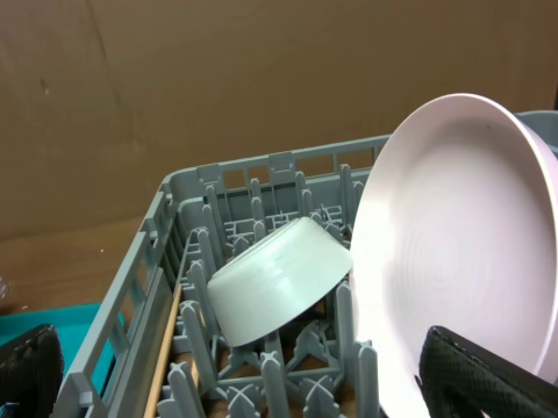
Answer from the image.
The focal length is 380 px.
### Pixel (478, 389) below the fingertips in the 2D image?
Yes.

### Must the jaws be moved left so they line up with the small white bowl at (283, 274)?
No.

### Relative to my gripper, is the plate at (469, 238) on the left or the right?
Right.

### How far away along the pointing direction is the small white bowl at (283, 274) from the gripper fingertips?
Approximately 0.128 m.

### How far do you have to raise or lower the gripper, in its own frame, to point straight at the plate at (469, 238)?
Down by 0.032 m.

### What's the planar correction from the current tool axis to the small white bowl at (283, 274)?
Right by 0.027 m; down by 0.067 m.

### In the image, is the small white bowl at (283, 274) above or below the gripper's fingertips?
Above.

